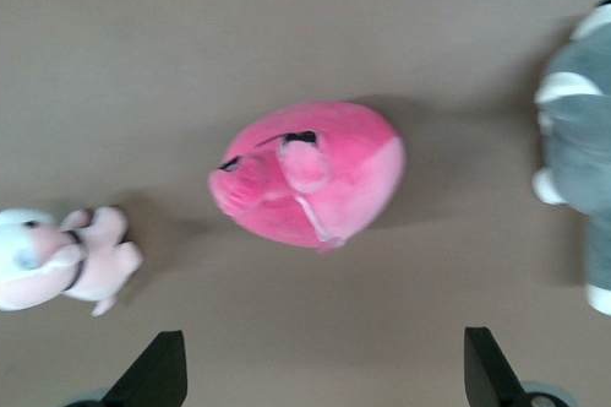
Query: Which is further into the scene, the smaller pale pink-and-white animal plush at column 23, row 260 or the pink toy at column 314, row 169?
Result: The smaller pale pink-and-white animal plush
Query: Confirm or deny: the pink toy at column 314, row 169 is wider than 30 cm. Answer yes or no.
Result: No
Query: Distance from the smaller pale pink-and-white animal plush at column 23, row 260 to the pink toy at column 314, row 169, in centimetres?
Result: 35.8 cm
